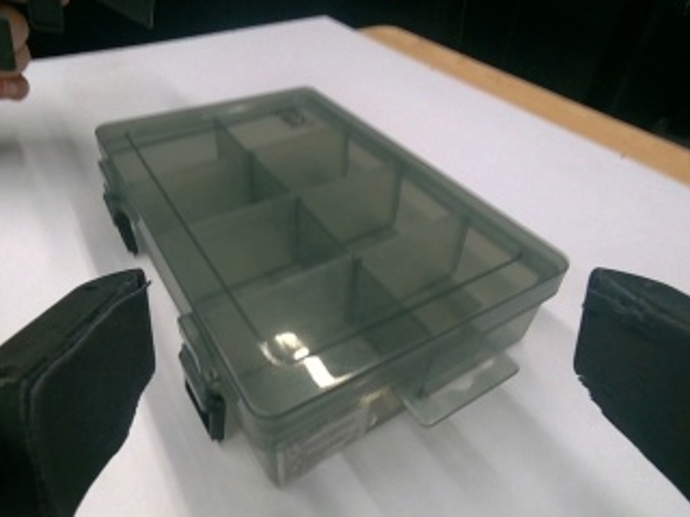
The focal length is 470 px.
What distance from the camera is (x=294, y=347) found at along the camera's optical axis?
0.470 ft

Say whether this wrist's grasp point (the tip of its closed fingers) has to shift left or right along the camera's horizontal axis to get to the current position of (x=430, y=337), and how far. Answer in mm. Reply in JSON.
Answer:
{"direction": "right", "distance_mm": 24}

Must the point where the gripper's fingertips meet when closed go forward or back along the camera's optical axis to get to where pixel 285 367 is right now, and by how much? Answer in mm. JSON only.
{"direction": "forward", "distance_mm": 23}

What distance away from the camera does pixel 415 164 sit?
9.26 inches

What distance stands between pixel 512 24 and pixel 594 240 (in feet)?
4.642

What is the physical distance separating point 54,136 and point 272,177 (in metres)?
0.204

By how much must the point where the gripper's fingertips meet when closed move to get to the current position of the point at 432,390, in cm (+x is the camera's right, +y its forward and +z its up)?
(2.4, 3.6, -3.3)

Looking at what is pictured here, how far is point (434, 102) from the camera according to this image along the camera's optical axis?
39.9cm

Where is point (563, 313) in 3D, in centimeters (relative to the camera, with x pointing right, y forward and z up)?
(10.3, 22.6, -2.6)

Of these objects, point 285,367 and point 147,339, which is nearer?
point 147,339

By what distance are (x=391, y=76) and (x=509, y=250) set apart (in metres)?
0.298

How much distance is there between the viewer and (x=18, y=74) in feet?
0.928

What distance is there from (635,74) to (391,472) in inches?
62.27

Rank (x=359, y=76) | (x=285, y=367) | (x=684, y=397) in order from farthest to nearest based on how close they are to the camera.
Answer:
(x=359, y=76), (x=285, y=367), (x=684, y=397)

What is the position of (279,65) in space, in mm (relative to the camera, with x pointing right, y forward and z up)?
(-64, 447, 186)

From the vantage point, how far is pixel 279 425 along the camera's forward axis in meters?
0.127

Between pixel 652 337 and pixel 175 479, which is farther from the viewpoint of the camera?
pixel 175 479

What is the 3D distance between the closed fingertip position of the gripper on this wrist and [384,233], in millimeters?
147

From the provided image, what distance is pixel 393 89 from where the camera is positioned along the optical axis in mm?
417

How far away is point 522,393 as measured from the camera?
0.628ft

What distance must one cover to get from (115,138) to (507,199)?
228 mm

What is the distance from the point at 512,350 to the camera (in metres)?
0.208

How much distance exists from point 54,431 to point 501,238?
0.176 meters

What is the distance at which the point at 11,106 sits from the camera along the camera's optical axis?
35.8cm

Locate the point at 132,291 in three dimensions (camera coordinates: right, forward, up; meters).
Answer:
(-0.037, 0.079, -0.006)

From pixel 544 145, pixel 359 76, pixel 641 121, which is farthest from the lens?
pixel 641 121

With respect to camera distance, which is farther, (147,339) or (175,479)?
(175,479)
